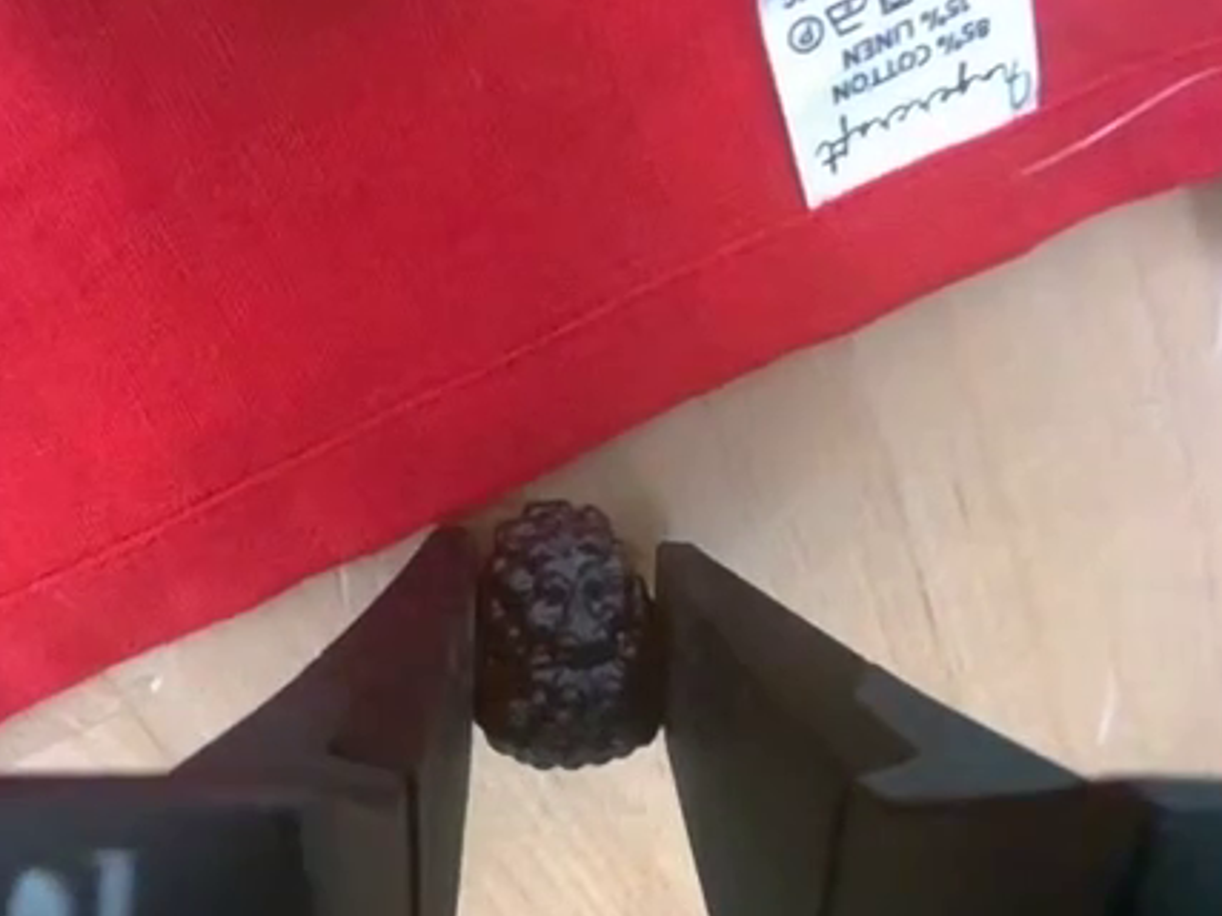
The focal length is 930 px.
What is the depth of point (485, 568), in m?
0.103
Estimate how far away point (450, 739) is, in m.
0.077
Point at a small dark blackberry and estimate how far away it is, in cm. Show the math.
Position in the image: (565, 634)
Edge pixels: (570, 502), (570, 768)
Size in the image = 768 - 502 = 266 px
Actual size ~ 2.8 cm
Distance = focal length * actual size / size in the image = 930 * 2.8 / 266 = 9.8 cm
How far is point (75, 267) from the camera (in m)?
0.088
